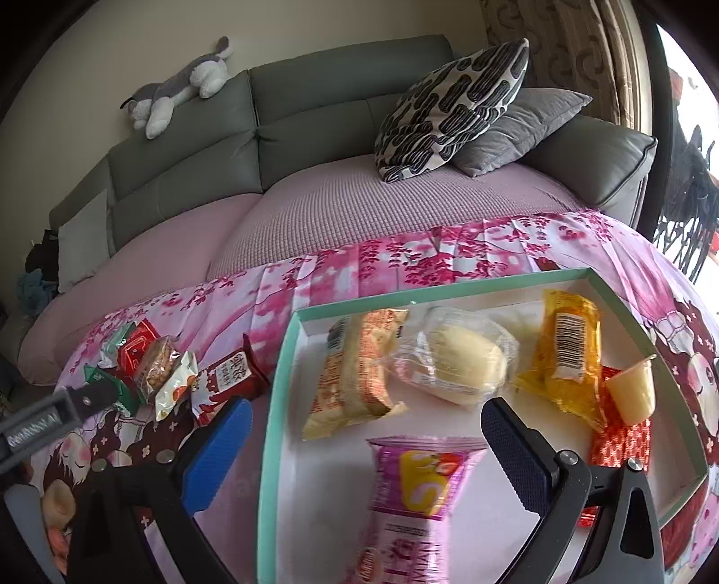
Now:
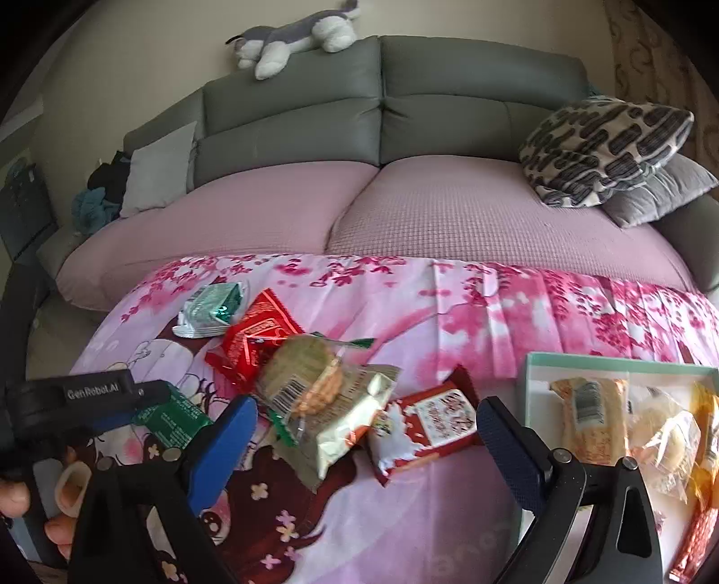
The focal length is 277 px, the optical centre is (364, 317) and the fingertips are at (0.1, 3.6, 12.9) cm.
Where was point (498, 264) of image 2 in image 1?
[321, 250]
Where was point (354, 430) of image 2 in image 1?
[177, 389]
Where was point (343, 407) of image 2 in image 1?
[169, 376]
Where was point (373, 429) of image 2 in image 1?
[190, 388]
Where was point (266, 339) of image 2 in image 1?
[138, 349]
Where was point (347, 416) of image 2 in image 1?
[169, 380]
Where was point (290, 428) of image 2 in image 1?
[145, 396]
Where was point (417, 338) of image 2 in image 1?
[237, 326]
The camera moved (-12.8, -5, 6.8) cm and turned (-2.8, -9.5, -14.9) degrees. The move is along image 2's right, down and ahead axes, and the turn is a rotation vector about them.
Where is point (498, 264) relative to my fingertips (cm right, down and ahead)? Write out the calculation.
In image 1: (321, 250)
Lens distortion: too large to triangulate
Estimated depth ≈ 29.5 cm
Right of the camera ≈ 15.7 cm
Down from the camera ≈ -6.2 cm
Offset = (right, down, depth) − fingertips = (15.7, -6.2, 29.5) − (0.1, 3.6, 12.9) = (15.6, -9.8, 16.6) cm
Between the fingers? no
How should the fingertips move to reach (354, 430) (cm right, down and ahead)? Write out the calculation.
In image 1: (177, 389)
Lens distortion: too large to triangulate
Estimated depth ≈ 14.4 cm
Right of the camera ≈ -0.6 cm
Down from the camera ≈ 6.3 cm
Offset = (right, down, depth) − fingertips = (-0.6, 6.3, 14.4) − (0.1, 3.6, 12.9) = (-0.7, 2.7, 1.5) cm
Between the fingers? no
